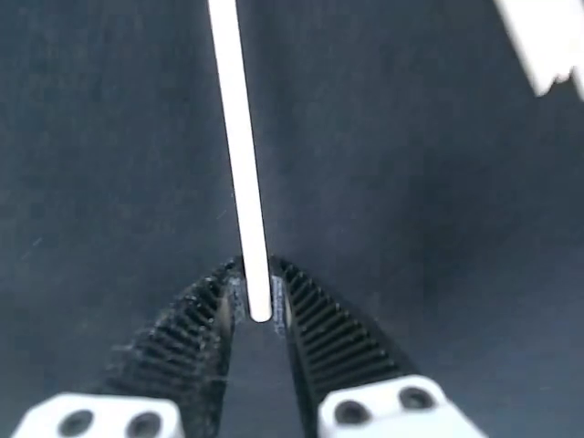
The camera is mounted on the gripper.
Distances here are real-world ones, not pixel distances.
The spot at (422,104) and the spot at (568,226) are 3.4 in apart.
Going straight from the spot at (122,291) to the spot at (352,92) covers 4.6 in.
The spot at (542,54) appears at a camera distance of 5.3 in.
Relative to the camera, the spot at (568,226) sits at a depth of 6.7 in.
